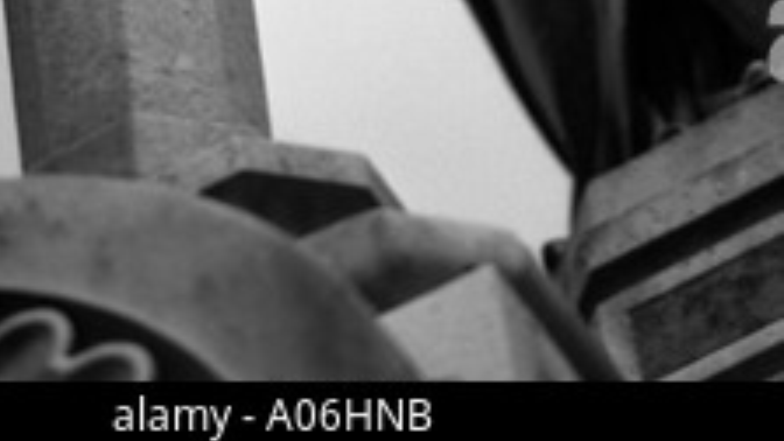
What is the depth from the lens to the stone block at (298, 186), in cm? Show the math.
Edges: (171, 170), (398, 206)
True size parallel to the image plane ~ 23.3 cm
Size in the image = sqrt((398 - 171)**2 + (206 - 170)**2) = 230 px
Focal length ~ 5090 px
Distance = focal length * true size / size in the image = 5090 * 23.3 / 230 = 515.6 cm
